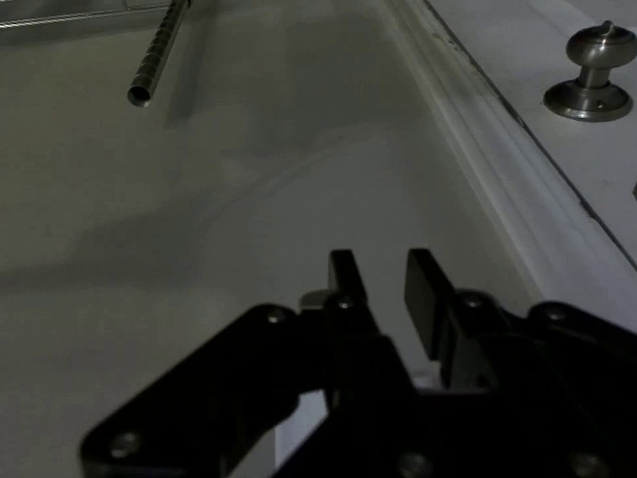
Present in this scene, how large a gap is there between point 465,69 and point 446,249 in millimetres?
256

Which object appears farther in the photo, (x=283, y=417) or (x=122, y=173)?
(x=122, y=173)

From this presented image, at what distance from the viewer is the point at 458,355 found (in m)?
0.126

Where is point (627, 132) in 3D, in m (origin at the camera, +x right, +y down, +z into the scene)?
(0.245, -0.085, 0.398)

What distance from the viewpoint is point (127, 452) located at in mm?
79

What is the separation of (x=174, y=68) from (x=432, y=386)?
46.6 centimetres

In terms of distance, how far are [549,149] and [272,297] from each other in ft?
0.840

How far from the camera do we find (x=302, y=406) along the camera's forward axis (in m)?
0.238

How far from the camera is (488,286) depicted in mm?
286

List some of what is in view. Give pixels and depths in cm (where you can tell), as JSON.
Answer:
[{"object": "white switch", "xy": [302, 417]}, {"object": "metal post", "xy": [152, 66], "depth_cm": 47.1}]

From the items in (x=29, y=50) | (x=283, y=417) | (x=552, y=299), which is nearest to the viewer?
(x=283, y=417)

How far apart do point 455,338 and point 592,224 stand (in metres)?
0.240

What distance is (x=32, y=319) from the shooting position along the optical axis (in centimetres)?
30.2

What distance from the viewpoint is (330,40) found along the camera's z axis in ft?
1.891

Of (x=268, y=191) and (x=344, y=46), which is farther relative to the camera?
(x=344, y=46)

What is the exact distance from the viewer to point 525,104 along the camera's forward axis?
446 mm

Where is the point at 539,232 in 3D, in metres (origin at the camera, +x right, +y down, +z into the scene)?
(0.135, -0.004, 0.304)

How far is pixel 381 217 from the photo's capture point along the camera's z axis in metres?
0.340
